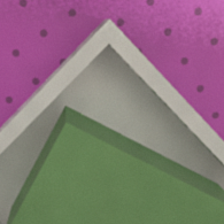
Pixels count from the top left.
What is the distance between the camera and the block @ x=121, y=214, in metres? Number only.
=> 0.120
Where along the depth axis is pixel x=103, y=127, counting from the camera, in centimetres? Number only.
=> 13.5
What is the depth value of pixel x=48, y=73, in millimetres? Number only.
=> 135
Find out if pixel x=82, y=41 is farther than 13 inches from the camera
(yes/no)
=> no
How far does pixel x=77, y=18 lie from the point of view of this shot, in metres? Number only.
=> 0.132
